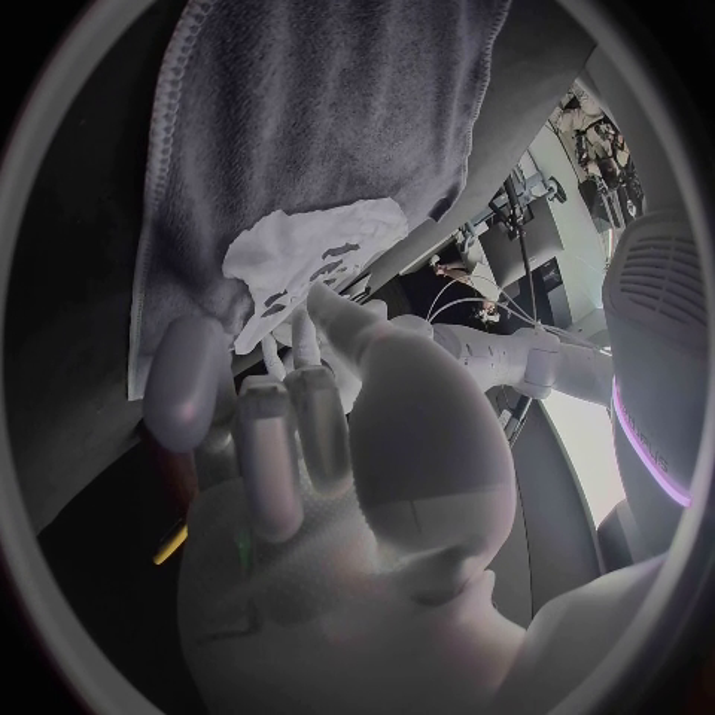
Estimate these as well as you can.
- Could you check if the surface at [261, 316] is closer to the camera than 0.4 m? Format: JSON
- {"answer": true}
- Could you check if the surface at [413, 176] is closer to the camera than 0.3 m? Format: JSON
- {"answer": true}
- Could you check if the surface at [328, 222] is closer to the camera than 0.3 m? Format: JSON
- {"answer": true}
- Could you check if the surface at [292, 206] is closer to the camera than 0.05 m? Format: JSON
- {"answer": false}
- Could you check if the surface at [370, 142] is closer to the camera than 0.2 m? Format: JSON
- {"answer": true}
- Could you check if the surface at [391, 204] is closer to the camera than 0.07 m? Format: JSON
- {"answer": false}
